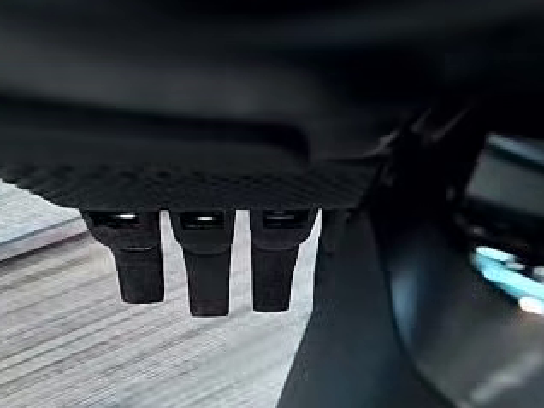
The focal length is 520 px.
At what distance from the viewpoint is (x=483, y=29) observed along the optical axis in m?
0.05

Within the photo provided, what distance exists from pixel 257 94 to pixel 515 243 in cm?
3.9

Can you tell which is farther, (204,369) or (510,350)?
(204,369)

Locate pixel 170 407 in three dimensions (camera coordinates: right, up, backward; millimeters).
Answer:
(-122, -244, -593)

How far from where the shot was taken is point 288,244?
152mm

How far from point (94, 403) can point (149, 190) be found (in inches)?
22.86

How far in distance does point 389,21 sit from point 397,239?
32mm

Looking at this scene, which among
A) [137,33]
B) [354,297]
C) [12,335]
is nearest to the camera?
[137,33]

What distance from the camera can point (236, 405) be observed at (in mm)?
604

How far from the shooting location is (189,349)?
2.063ft

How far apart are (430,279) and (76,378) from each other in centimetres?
61.8

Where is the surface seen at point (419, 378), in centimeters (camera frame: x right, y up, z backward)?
(1.8, -2.2, -6.4)

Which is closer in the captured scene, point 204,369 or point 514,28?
point 514,28

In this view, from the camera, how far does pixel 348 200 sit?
0.298ft

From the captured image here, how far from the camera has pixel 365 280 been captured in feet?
0.25

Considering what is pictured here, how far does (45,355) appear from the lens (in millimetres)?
601

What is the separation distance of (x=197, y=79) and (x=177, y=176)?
0.03 metres

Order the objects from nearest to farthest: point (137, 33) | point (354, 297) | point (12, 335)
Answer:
point (137, 33), point (354, 297), point (12, 335)

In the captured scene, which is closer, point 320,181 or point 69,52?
point 69,52

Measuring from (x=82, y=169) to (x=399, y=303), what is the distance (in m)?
0.05

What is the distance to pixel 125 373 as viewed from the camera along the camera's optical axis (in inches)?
23.81

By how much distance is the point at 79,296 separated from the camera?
0.64 meters

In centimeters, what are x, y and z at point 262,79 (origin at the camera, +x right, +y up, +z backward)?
(-0.1, 1.3, -5.7)
